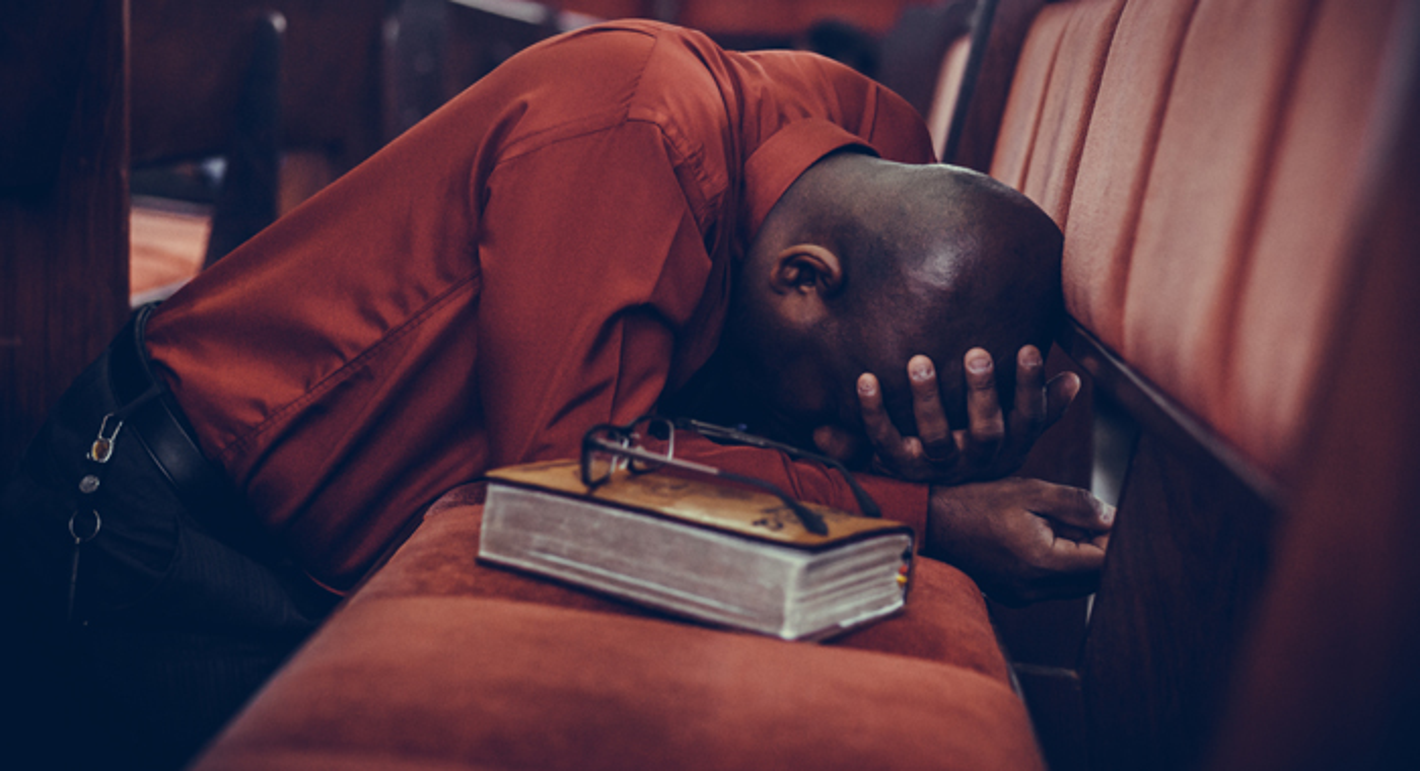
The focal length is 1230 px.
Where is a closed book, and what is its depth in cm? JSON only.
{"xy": [698, 550], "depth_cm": 56.6}
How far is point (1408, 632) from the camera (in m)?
0.386
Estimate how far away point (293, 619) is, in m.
0.849
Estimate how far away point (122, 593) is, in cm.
80.7
